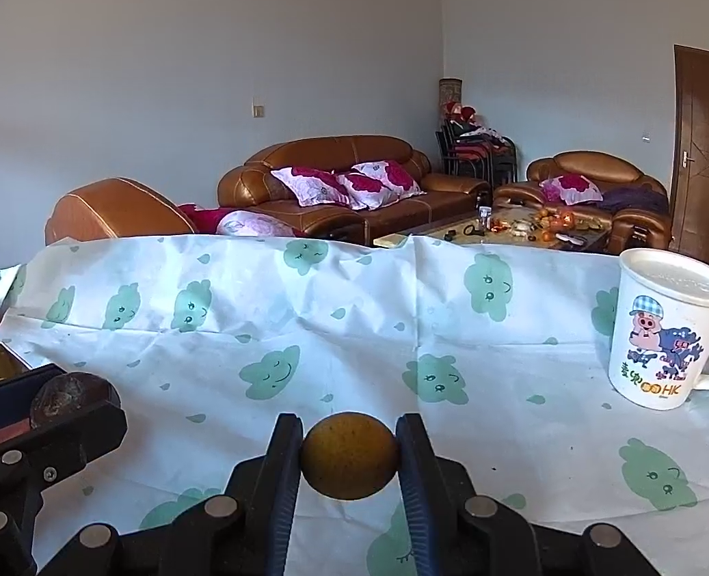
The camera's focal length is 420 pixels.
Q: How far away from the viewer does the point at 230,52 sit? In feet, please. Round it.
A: 8
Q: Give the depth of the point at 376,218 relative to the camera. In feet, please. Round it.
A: 8
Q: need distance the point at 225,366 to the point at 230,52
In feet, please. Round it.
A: 10
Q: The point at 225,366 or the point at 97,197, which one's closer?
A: point at 225,366
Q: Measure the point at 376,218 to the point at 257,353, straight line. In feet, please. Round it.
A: 8
